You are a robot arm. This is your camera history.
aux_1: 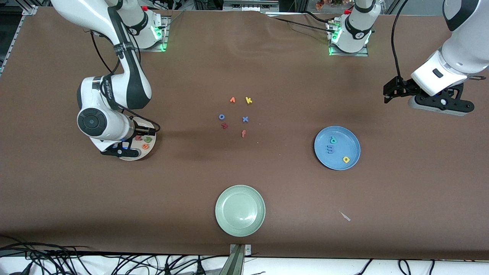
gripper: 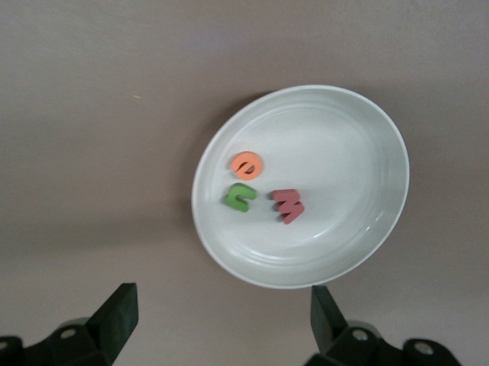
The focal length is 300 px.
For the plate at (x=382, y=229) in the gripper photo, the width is 20cm.
